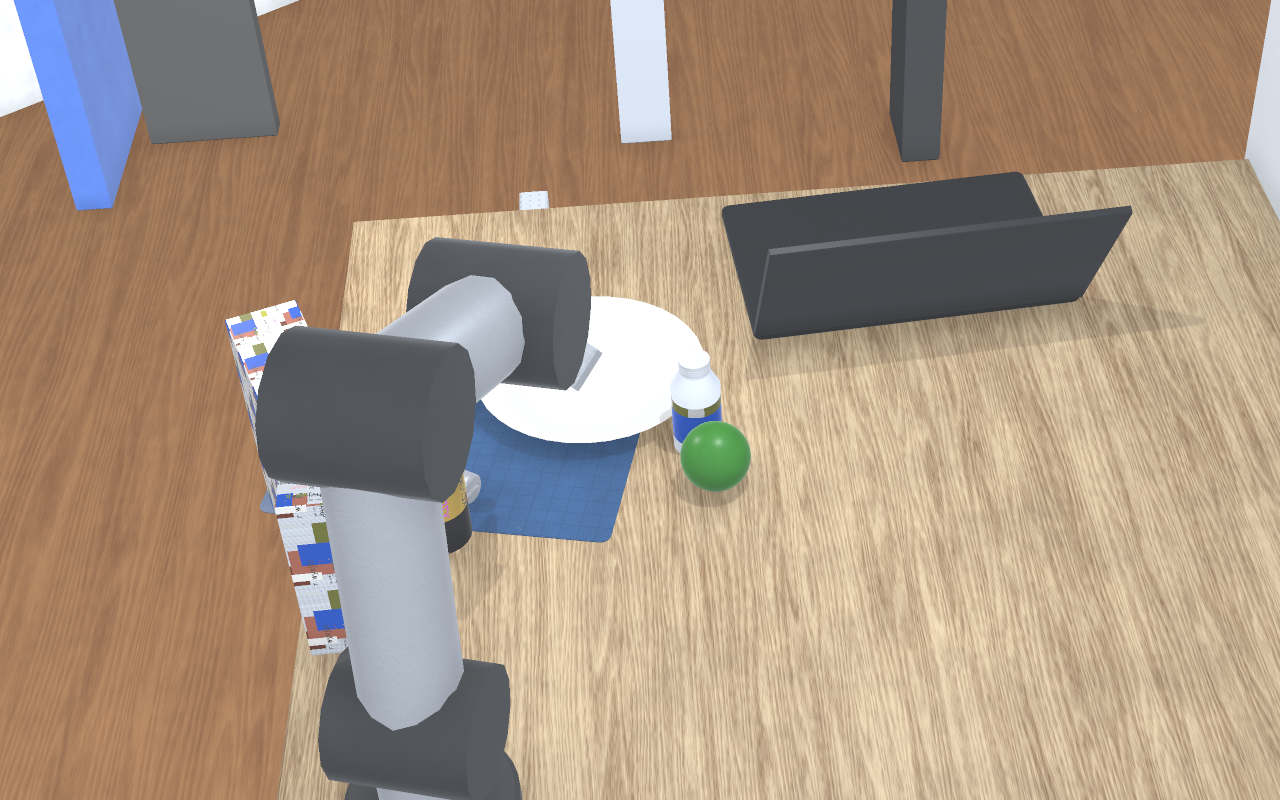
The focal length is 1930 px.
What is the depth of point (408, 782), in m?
1.44
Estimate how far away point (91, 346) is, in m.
3.46
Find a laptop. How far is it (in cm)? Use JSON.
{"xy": [914, 259], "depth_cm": 184.9}
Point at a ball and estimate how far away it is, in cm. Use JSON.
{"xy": [715, 456], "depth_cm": 178.5}
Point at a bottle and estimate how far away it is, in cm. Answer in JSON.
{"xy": [694, 394], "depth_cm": 181.9}
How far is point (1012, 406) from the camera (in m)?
1.90
